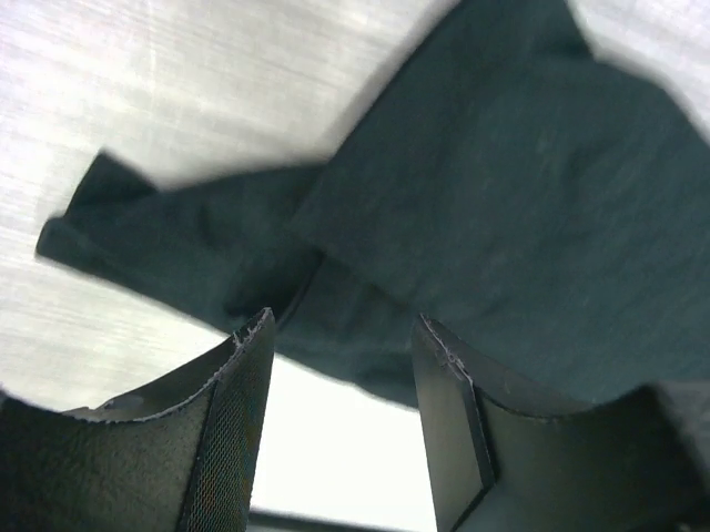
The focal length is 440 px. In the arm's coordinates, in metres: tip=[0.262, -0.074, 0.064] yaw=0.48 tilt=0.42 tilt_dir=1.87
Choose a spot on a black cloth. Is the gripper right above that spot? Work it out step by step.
Black cloth: pixel (516, 196)
Going straight down, the gripper lands at: (338, 265)
Offset right in the image ≈ 0.076 m
Offset up in the image ≈ 0.028 m
Image right, in the arm's axes = (cos(yaw), sin(yaw)) = (cos(0.48), sin(0.48)) = (0.887, 0.462)
Image up, in the arm's axes = (-sin(yaw), cos(yaw)) = (-0.462, 0.887)
Move = offset right × image right + offset up × image up = 0.076 × (0.887, 0.462) + 0.028 × (-0.462, 0.887) = (0.054, 0.060) m
Goal = tip + move = (0.262, -0.074) + (0.054, 0.060) = (0.316, -0.014) m
Distance to move = √(0.054² + 0.060²) = 0.081 m
Lined up (within 0.02 m)? 0.081 ≥ 0.02, so no
